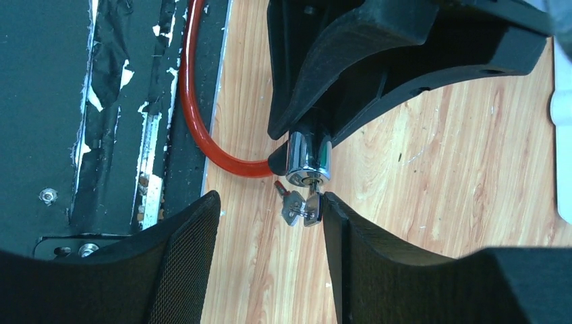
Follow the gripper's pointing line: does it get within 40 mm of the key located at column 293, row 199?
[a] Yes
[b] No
a
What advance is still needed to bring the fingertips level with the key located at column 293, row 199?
9 mm
